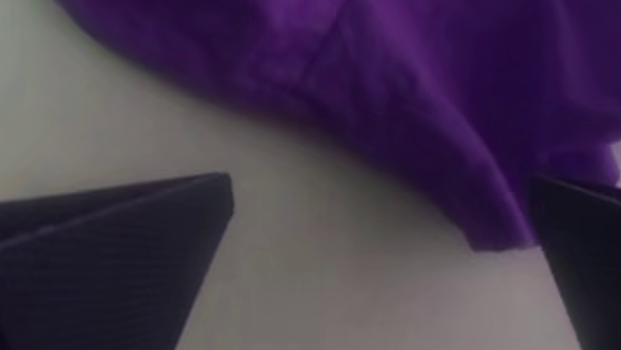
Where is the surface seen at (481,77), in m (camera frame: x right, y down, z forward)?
(0.045, -0.025, 0.126)

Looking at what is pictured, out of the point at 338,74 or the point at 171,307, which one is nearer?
the point at 171,307

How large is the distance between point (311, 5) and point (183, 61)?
4.0cm

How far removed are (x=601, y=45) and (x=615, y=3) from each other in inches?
0.58

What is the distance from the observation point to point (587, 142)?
0.130 metres

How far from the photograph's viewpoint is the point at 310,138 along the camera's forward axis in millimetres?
151

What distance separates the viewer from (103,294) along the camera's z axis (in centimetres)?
7.2

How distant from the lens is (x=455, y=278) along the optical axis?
151mm

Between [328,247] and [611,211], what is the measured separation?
88 mm

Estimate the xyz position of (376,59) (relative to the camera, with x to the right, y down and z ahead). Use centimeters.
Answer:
(1.6, -2.7, 11.8)

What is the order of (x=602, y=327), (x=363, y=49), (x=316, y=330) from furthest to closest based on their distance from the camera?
1. (x=316, y=330)
2. (x=363, y=49)
3. (x=602, y=327)

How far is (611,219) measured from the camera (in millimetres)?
75

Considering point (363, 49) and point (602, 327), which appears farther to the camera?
point (363, 49)

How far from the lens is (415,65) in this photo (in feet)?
0.389

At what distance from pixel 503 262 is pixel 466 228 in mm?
34

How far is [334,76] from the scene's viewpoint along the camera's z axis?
121 millimetres

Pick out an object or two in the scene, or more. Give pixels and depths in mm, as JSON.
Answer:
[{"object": "t-shirt", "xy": [444, 2], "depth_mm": 124}]

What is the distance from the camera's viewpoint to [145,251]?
0.274 feet
